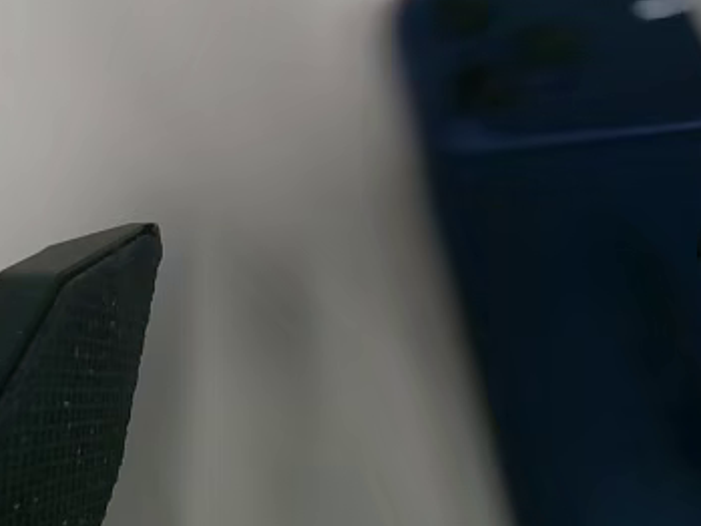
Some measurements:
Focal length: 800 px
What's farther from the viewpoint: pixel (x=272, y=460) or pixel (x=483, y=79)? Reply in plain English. Pixel (x=483, y=79) is the more distant one.
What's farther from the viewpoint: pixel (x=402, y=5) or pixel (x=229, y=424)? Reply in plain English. Pixel (x=402, y=5) is the more distant one.
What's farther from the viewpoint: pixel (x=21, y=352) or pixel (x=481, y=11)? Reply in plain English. Pixel (x=481, y=11) is the more distant one.
